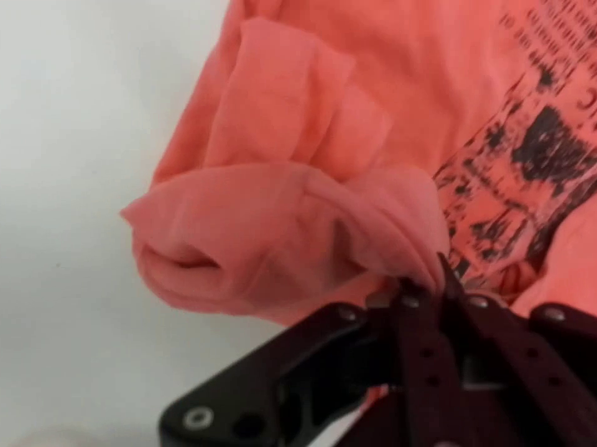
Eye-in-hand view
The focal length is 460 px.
The distance between the camera and the spot at (21,339) comes out to 25.0cm.
In this image, the depth of the spot at (61,382) is roughly 26.7cm.
The spot at (21,339) lies at a distance from the spot at (560,385) of about 25.7cm.
Measured in 3D, the distance from the spot at (165,310) to the spot at (61,382) is 7.2cm.
From the viewpoint of this photo, the spot at (155,79) is 20.8cm away.
As far as I can tell, the spot at (165,310) is 25.9cm from the camera.
